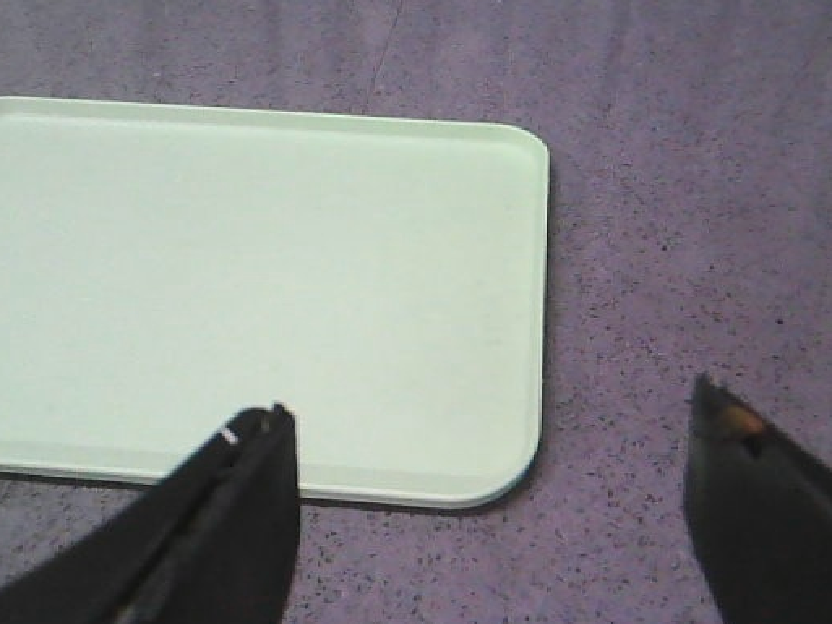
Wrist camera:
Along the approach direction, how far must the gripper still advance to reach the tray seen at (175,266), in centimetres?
roughly 27.4 cm
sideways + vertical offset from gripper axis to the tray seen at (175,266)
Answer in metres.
left: 0.154 m and down: 0.083 m
